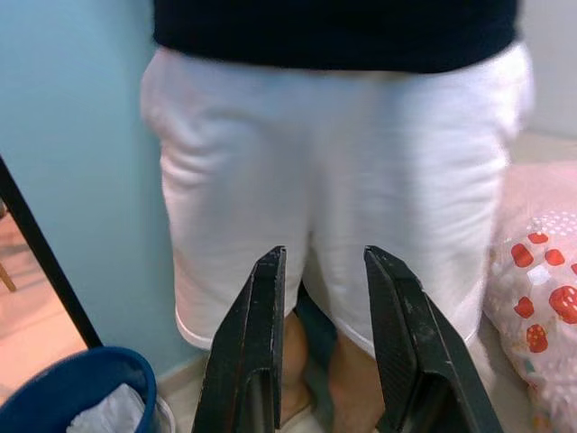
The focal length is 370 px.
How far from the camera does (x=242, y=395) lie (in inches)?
2.50

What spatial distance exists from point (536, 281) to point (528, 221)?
0.106 meters

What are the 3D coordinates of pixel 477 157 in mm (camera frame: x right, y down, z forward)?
(155, -46, 301)

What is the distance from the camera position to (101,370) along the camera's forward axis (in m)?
0.788

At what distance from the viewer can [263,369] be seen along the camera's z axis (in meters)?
0.068

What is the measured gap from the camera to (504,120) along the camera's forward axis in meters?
0.295

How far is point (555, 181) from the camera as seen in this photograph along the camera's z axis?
0.578 meters

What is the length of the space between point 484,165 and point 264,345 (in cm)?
29.6

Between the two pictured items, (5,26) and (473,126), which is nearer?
(473,126)

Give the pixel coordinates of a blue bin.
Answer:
[64,387]

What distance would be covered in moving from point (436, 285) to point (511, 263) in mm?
203

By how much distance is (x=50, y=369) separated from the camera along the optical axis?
0.738 metres

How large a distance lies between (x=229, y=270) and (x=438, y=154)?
0.241 meters

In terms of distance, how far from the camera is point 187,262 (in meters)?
0.400

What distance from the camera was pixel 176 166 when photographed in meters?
0.349

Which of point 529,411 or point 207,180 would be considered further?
point 529,411

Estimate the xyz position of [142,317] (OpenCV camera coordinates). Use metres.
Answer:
(-0.343, 0.245, 0.849)

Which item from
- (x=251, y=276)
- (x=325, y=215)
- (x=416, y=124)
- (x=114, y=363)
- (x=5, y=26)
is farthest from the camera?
(x=114, y=363)
